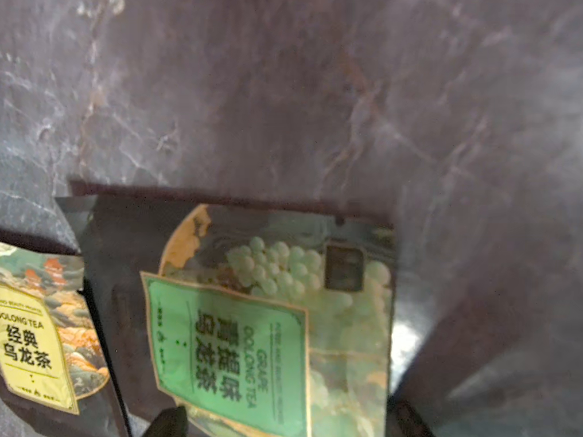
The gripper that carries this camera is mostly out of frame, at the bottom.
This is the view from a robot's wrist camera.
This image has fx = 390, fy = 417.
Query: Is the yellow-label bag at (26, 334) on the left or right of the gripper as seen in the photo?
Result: left
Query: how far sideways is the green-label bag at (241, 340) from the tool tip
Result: left 0.4 in
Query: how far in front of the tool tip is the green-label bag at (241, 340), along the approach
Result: 0.5 in
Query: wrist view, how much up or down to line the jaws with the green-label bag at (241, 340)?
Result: up 0.6 in
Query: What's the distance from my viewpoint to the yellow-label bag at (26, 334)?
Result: 5.6 in
